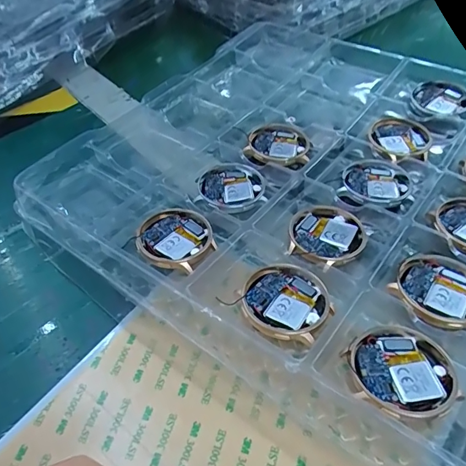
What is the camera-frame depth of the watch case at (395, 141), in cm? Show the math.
Opposite edges: (368, 138), (431, 138)
Real size across the view: about 4.6 cm
Size in pixels = 431 - 368 = 63 px
Focal length: about 440 px
Distance from the camera = focal length * real size / size in pixels = 440 * 4.6 / 63 = 32.1 cm
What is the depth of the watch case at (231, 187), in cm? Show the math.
Opposite edges: (197, 187), (265, 187)
Real size across the view: about 4.5 cm
Size in pixels = 265 - 197 = 68 px
Distance from the camera = focal length * real size / size in pixels = 440 * 4.5 / 68 = 29.1 cm
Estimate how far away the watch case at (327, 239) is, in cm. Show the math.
Opposite edges: (288, 236), (367, 236)
Real size across the view: about 4.7 cm
Size in pixels = 367 - 288 = 79 px
Distance from the camera = focal length * real size / size in pixels = 440 * 4.7 / 79 = 26.2 cm
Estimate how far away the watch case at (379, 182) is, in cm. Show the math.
Opposite edges: (337, 191), (412, 199)
Real size across the view: about 5.1 cm
Size in pixels = sqrt((412 - 337)^2 + (199 - 191)^2) = 75 px
Distance from the camera = focal length * real size / size in pixels = 440 * 5.1 / 75 = 29.9 cm
